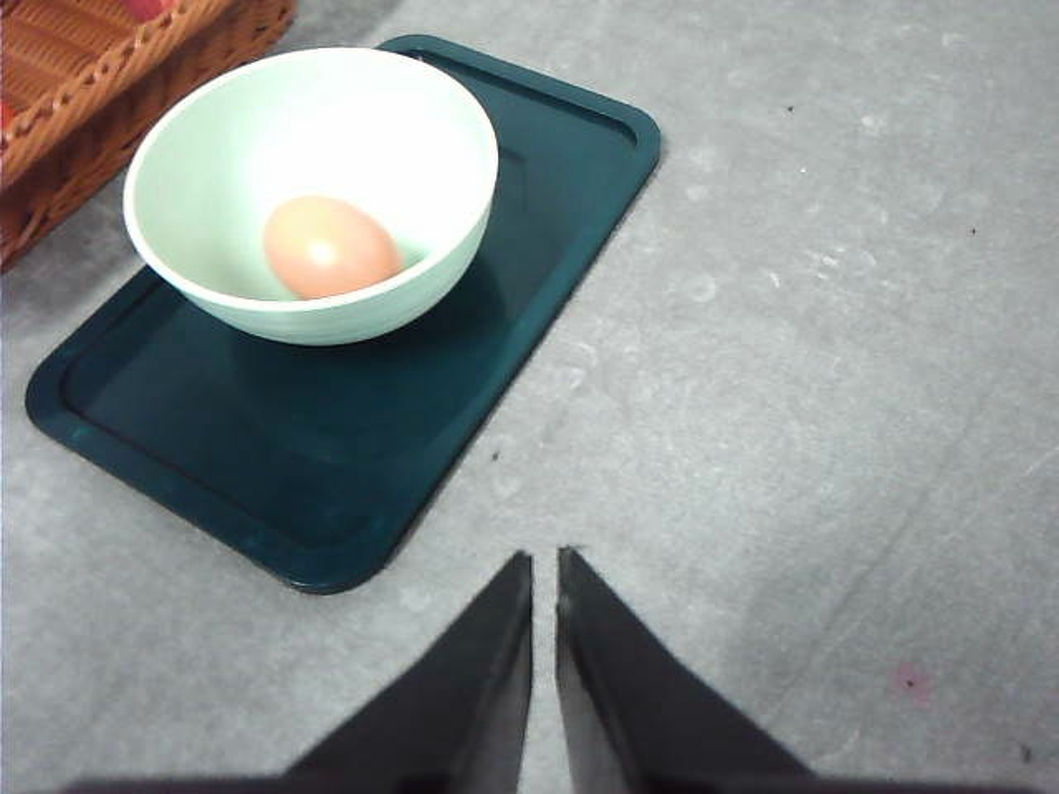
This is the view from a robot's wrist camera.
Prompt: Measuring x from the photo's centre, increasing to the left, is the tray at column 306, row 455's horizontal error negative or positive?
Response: positive

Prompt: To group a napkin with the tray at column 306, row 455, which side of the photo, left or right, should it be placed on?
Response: left

